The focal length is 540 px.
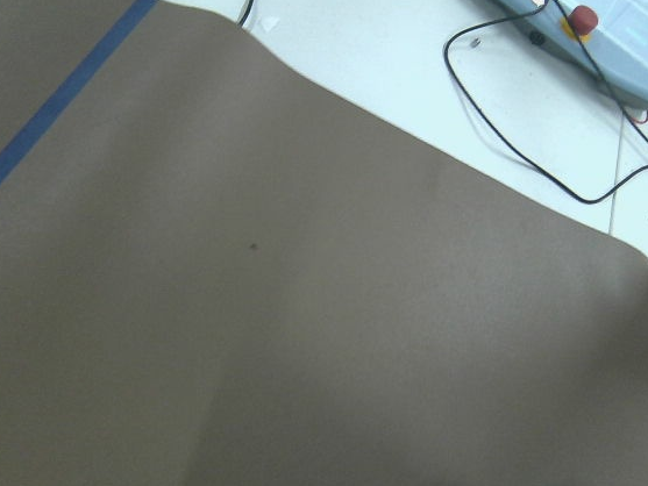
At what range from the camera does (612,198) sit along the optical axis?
1.720ft

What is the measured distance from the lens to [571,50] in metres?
0.56

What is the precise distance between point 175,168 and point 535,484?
24.0 centimetres

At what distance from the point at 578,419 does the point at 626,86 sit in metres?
0.41

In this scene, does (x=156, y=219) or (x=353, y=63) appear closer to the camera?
(x=156, y=219)

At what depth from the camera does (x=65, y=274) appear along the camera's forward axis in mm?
242

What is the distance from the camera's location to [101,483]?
0.698ft

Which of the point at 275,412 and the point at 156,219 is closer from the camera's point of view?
the point at 275,412

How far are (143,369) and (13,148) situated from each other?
0.12 meters

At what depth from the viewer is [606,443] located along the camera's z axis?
28.5 cm

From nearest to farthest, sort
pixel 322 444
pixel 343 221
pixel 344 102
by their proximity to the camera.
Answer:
1. pixel 322 444
2. pixel 343 221
3. pixel 344 102

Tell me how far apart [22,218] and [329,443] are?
17.2 centimetres

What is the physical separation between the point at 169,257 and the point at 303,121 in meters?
0.12

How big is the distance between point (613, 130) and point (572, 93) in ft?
0.19

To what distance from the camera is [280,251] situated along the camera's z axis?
27.8cm

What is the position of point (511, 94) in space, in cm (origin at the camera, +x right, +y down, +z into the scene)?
(18.8, -14.9, 54.2)

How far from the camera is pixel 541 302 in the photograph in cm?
31.4

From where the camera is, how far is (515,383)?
0.936 ft

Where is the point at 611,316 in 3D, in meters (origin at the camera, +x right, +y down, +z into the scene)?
(0.175, 0.045, 0.324)

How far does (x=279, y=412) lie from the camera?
24.3cm

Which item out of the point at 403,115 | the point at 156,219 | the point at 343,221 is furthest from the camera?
the point at 403,115

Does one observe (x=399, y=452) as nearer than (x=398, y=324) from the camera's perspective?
Yes

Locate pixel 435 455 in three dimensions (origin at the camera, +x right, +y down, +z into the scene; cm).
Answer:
(5.3, 10.1, 25.4)
